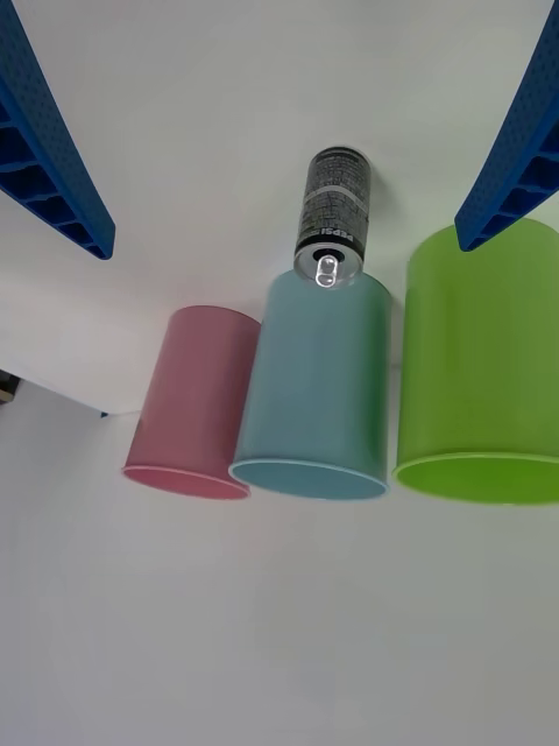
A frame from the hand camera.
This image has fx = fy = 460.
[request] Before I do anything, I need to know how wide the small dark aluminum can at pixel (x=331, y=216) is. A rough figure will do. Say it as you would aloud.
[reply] five centimetres
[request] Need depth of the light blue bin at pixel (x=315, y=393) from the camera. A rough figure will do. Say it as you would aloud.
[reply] forty-four centimetres
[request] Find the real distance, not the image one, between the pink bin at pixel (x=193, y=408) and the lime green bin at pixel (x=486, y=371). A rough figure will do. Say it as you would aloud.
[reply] thirty-three centimetres
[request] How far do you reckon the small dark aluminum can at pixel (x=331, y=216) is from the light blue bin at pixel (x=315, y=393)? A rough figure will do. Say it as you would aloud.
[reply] seventeen centimetres
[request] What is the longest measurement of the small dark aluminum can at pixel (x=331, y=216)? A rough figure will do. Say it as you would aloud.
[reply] eleven centimetres
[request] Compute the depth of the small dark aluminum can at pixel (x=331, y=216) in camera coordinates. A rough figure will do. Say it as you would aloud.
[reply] thirty-three centimetres
